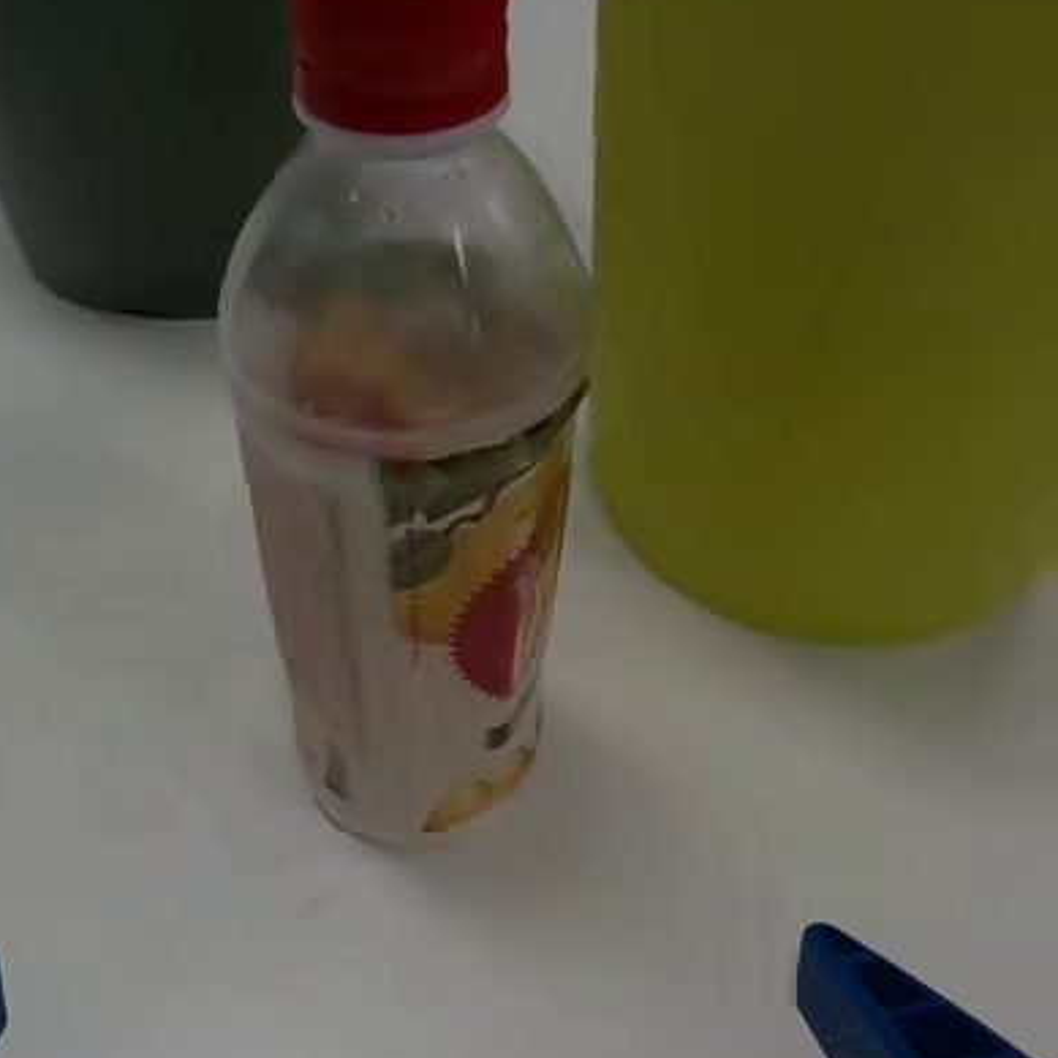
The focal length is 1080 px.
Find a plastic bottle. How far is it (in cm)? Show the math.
Location: (409, 496)
Edges: (229, 396), (589, 328)
Size in pixels = sqrt((589 - 229)^2 + (396 - 328)^2) = 366 px
Actual size: about 6.3 cm
Distance = focal length * actual size / size in pixels = 1080 * 6.3 / 366 = 18.6 cm
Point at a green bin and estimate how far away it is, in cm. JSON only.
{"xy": [828, 197], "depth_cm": 21.7}
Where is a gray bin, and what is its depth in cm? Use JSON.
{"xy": [104, 33], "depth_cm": 33.8}
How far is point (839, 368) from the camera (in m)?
0.24
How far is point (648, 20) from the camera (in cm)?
22.3
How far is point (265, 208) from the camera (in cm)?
16.7
